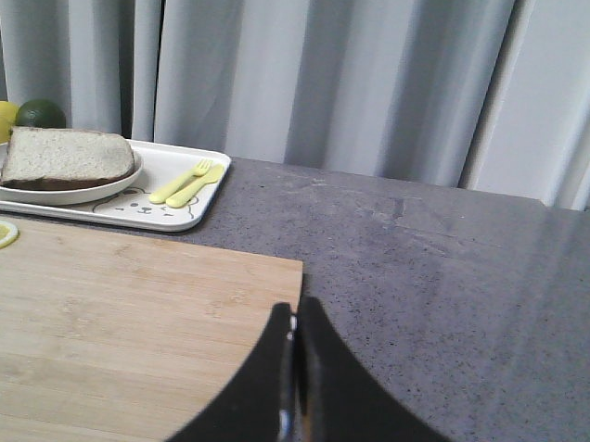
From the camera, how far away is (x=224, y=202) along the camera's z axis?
60.2 cm

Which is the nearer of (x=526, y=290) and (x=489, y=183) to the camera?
(x=526, y=290)

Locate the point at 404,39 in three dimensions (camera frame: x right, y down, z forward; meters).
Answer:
(0.166, -0.275, 0.691)

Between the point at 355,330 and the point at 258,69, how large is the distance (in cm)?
49.8

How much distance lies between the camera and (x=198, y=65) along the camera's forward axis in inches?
28.99

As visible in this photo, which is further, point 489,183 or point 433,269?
point 489,183

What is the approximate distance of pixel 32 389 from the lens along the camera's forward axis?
0.28 meters

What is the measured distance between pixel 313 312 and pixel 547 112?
2.400 ft

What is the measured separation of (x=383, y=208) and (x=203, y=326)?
1.214 ft

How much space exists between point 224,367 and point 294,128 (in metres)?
0.52

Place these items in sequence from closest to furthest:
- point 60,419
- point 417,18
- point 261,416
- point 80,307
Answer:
point 261,416 → point 60,419 → point 80,307 → point 417,18

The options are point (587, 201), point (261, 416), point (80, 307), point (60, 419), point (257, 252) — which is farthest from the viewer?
point (587, 201)

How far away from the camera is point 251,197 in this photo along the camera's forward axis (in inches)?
24.64

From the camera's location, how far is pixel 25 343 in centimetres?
31.8

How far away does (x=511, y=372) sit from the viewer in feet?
1.24

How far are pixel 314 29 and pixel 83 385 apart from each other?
591mm

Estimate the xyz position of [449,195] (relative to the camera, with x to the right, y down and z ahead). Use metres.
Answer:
(0.246, -0.040, 0.731)

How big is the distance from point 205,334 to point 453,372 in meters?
0.20

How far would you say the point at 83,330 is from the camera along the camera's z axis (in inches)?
13.23

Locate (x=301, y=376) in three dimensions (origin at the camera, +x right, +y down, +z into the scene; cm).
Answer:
(0.1, 3.0, 9.0)

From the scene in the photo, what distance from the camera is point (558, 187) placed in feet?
2.41

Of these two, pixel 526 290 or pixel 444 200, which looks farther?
pixel 444 200

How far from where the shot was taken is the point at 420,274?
498 millimetres
